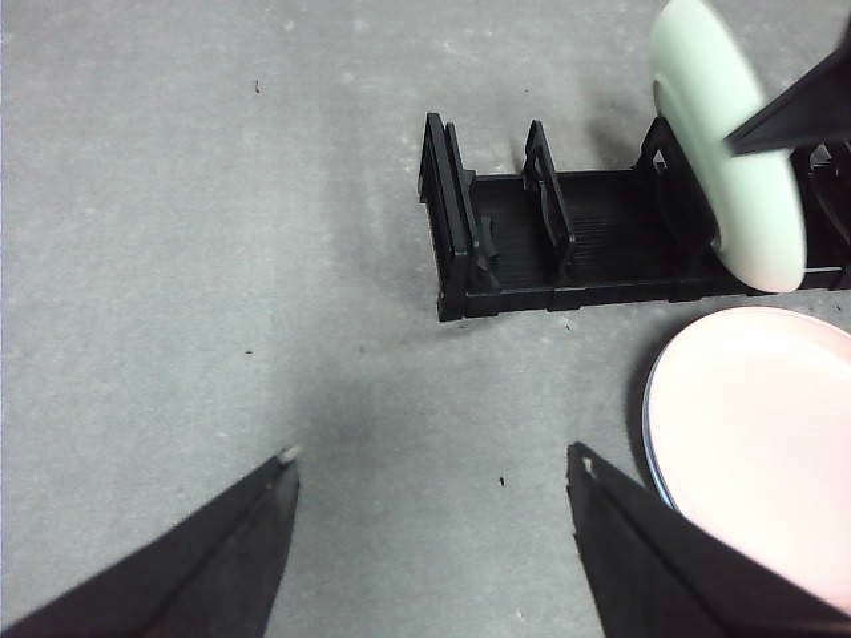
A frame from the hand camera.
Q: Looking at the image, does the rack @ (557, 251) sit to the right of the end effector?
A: Yes
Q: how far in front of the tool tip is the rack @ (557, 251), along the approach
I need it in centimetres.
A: 27.6 cm
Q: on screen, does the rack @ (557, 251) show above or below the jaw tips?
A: Above
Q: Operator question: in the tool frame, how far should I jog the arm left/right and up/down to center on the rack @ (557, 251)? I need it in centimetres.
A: Right: 7.8 cm, then down: 2.4 cm
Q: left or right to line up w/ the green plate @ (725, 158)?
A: Right
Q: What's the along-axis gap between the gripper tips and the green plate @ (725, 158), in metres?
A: 0.226 m
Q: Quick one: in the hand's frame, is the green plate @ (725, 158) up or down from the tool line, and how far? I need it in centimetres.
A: Up: 3.8 cm
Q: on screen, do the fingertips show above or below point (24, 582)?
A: Above
